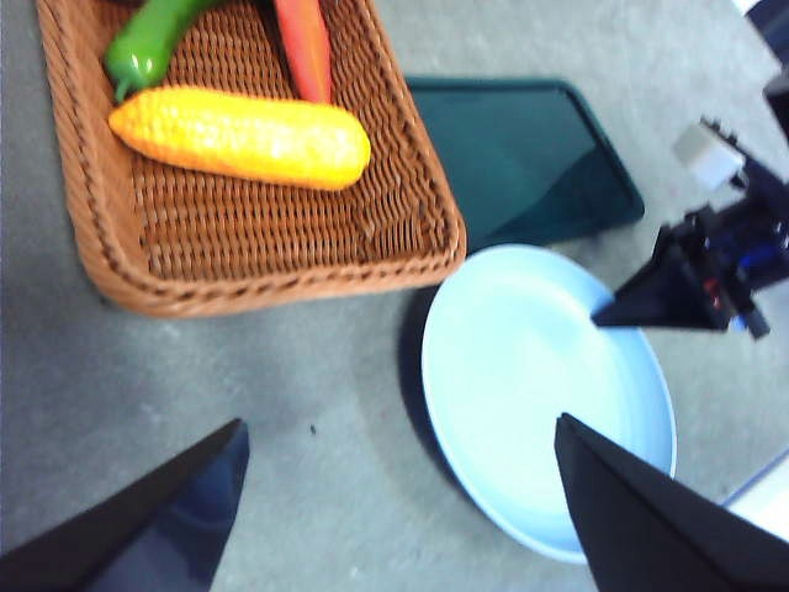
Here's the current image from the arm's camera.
Q: The red-orange carrot is where the green pepper has to end up. Which way does it move, left or right?
Options: right | left
A: right
Q: To bring the brown wicker basket at <248, 259> into line with the stationary gripper, toward which side of the picture should it be moved?
Options: left | right
A: right
Q: Up or down in the image: which way must the red-orange carrot move to reach the brown wicker basket at <248, 259>?
Options: up | down
A: down
Q: Taking the green pepper as the starting point, is the brown wicker basket at <248, 259> up or down in the frame?
Options: up | down
A: down
Q: Name the horizontal direction in the image that the corn should be moved to align with the gripper.
Options: left | right
A: right
Q: In the image, should the corn move up or down to reach the green pepper?
Options: up | down
A: up
